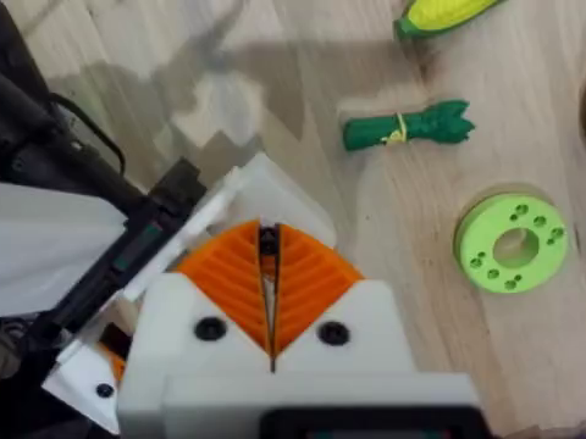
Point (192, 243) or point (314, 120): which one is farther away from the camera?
Point (314, 120).
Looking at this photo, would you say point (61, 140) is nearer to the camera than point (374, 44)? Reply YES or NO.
YES.
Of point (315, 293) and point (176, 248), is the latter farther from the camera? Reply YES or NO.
YES.
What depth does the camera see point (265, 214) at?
Approximately 202 mm.
